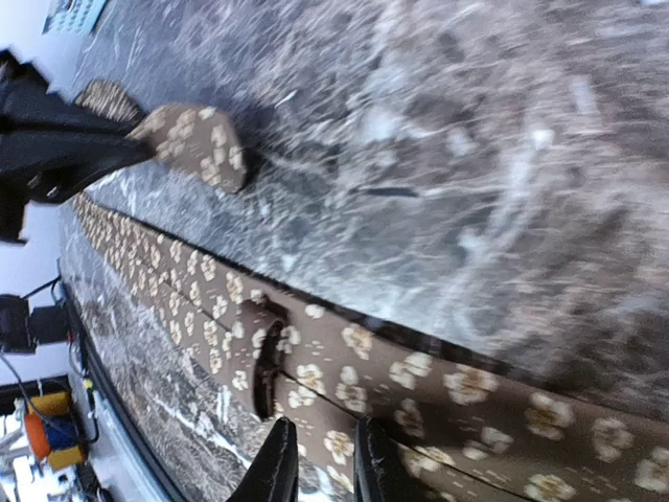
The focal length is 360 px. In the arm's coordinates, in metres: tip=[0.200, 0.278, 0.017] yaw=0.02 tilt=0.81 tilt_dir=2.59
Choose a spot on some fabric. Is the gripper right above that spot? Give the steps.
Fabric: at (482, 436)
Where the gripper would land: (343, 423)
Gap right in the image ≈ 0.041 m
Gap up in the image ≈ 0.009 m (measured in the arm's xy plane; from this camera angle, the point appears below the landing spot)
Image right, in the arm's axes = (cos(yaw), sin(yaw)) = (cos(0.02), sin(0.02)) = (1.000, 0.020)
Image up, in the arm's axes = (-sin(yaw), cos(yaw)) = (-0.020, 1.000)
Move = gap right × image right + gap up × image up = 0.041 × (1.000, 0.020) + 0.009 × (-0.020, 1.000) = (0.041, 0.010) m
Goal = tip + move = (0.200, 0.278) + (0.041, 0.010) = (0.241, 0.288) m
Distance to move = √(0.041² + 0.010²) = 0.042 m
Lined up (within 0.02 m)? 0.042 ≥ 0.02, so no
